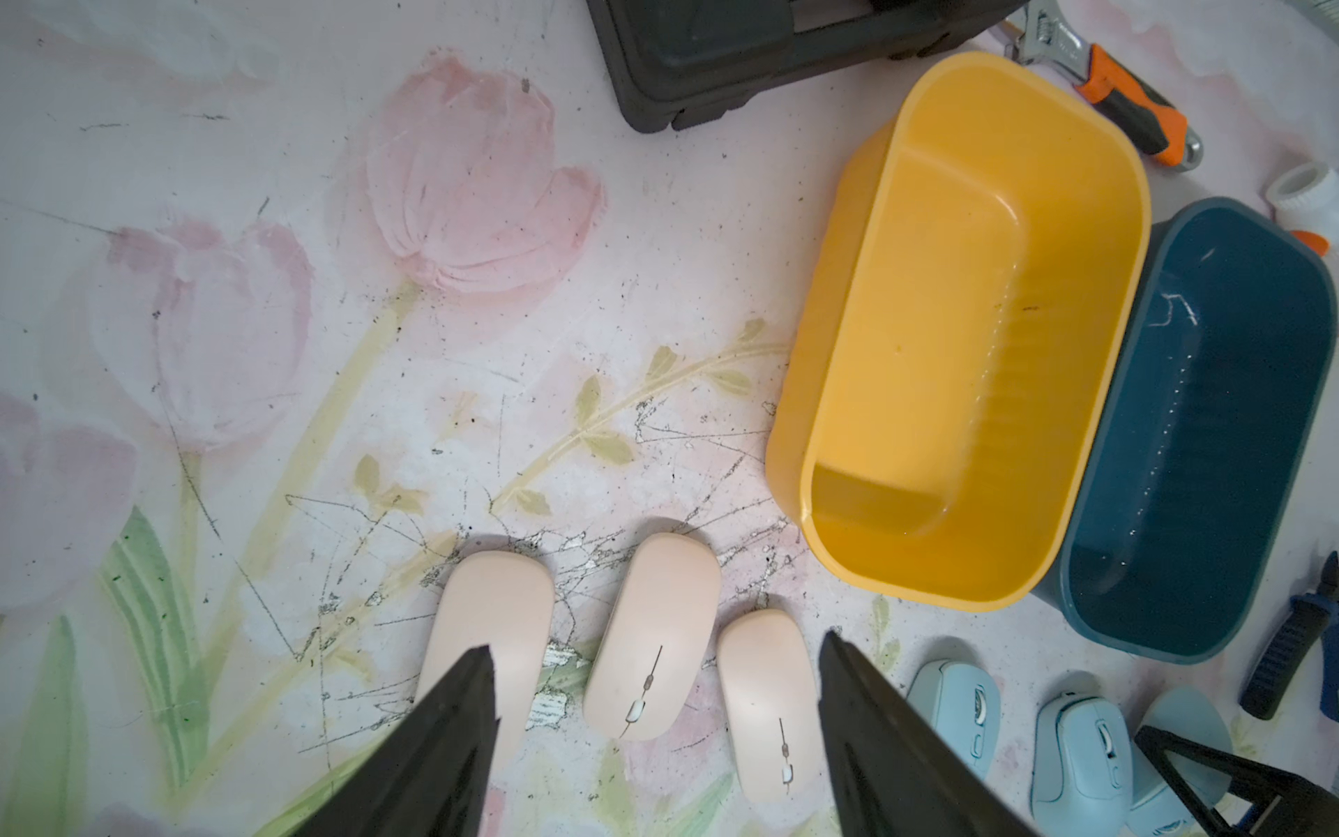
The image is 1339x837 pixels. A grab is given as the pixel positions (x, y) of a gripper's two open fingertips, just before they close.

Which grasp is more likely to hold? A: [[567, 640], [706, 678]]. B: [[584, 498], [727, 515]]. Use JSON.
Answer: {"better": "A", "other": "misses"}

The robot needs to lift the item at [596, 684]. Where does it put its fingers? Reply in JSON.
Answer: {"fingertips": [[586, 612], [711, 646]]}

